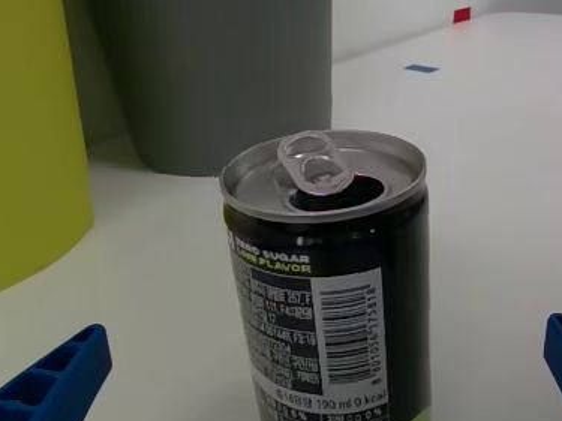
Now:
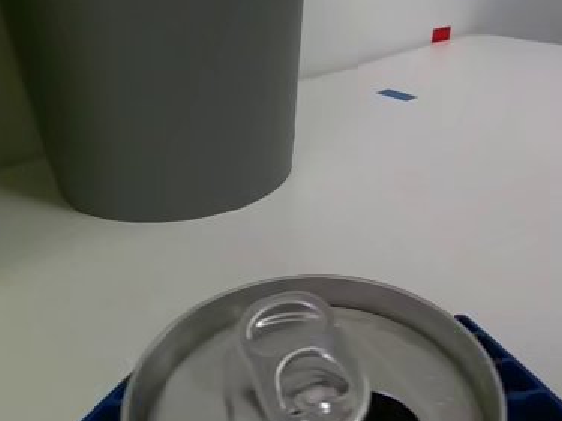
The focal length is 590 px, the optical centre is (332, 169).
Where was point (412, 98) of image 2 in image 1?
[435, 70]
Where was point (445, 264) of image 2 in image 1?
[460, 191]
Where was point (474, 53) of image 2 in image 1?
[493, 28]
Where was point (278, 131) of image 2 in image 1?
[316, 96]
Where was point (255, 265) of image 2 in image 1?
hidden
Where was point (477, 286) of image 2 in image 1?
[485, 205]
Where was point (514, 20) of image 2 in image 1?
out of view
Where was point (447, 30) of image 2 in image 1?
[467, 10]
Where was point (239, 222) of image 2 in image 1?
hidden
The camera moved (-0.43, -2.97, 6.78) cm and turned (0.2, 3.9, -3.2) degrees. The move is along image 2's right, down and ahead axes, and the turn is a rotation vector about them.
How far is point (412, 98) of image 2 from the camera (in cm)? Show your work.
Match in image 1: (435, 70)
Lens distortion: small
With the camera's turn undone = (435, 70) rotated by (-0.2, -3.9, 3.2) degrees = (399, 78)
Disparity in y = 78 - 98 = -20 px
Pixels from centre = 78 - 169 = -91 px
Depth = (focal length · move down - pixels from centre · move ahead) / disparity = (590 · (-2.97) - (-91) · 6.78) / (-20) = (-1752.3 - (-616.98)) / (-20) = -1135.32 / (-20) = 56.8 cm
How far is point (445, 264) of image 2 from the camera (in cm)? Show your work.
Match in image 1: (460, 191)
Lens distortion: small
With the camera's turn undone = (460, 191) rotated by (-0.2, -3.9, 3.2) degrees = (417, 199)
Disparity in y = 199 - 264 = -65 px
Pixels from centre = 199 - 169 = 30 px
Depth = (focal length · move down - pixels from centre · move ahead) / disparity = (590 · (-2.97) - 30 · 6.78) / (-65) = (-1752.3 - 203.4) / (-65) = -1955.7 / (-65) = 30.1 cm
